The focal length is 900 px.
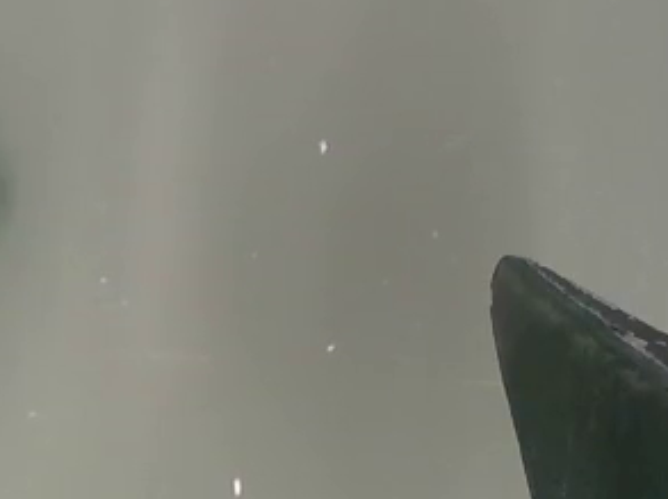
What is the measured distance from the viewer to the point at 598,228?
1.422 feet

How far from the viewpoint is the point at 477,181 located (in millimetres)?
456

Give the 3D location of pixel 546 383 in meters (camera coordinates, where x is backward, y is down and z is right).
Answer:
(-0.131, 0.018, 0.029)

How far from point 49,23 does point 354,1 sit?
0.21 m

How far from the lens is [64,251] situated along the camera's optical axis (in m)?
0.54

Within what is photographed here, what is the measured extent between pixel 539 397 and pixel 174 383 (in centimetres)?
39.3

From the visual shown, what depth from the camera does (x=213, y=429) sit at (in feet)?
1.62

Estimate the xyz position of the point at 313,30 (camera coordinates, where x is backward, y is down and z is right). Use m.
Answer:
(-0.497, -0.124, -0.012)

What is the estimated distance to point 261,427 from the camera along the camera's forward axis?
484mm

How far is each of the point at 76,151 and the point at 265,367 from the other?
0.610ft

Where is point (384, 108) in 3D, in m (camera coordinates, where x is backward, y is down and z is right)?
(-0.477, -0.076, 0.026)

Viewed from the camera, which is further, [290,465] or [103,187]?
[103,187]

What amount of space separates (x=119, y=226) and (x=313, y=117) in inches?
5.38

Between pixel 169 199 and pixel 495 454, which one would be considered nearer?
pixel 495 454

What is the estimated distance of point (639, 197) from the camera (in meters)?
0.43

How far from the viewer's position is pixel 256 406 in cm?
48.5

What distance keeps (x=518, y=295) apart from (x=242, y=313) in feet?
1.19

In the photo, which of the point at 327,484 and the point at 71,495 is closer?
the point at 327,484

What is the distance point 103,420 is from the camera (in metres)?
0.52

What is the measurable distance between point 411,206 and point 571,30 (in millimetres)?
118

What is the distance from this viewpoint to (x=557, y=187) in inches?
17.39
